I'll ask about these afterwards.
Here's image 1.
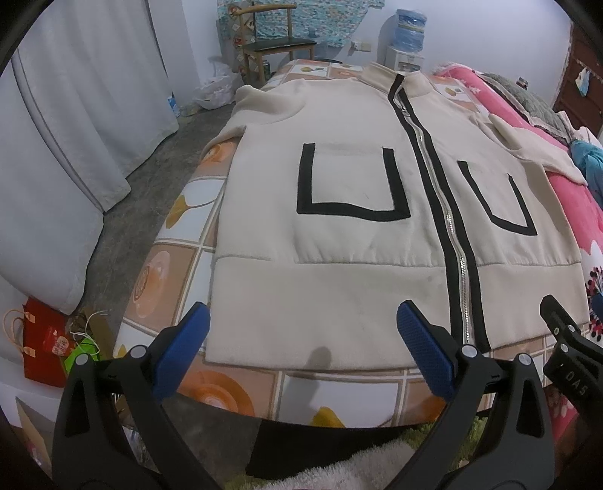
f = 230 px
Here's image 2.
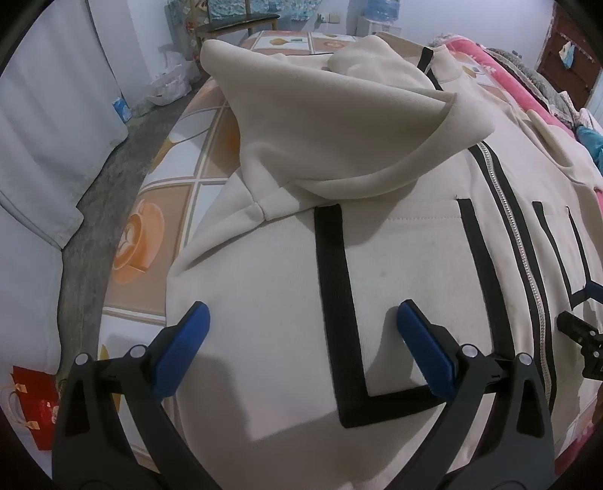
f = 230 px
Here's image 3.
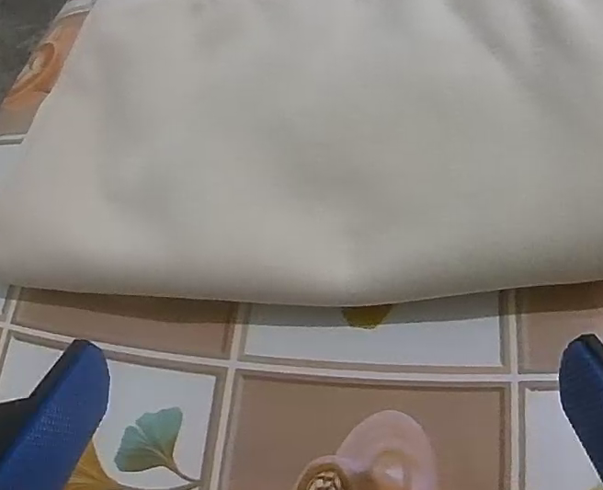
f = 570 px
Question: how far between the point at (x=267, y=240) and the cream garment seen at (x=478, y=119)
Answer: 90 millimeters

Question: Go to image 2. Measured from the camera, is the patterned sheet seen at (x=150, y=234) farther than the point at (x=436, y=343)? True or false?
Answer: True

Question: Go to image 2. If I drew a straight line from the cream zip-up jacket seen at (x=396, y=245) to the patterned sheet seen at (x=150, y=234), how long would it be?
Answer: They're about 160 millimeters apart.

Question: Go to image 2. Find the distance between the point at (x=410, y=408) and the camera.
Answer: Somewhere near 84 millimeters.

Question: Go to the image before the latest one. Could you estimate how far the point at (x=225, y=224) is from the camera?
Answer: It's roughly 124 millimeters from the lens.

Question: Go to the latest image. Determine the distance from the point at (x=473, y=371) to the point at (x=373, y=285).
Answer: Straight line: 47 millimeters.

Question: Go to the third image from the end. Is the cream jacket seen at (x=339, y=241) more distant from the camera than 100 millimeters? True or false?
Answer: True

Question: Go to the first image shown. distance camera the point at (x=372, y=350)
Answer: Estimated at 160 millimeters.

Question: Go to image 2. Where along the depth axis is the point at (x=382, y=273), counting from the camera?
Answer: I'd estimate 119 millimeters.

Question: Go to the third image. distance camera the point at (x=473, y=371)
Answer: About 189 millimeters.

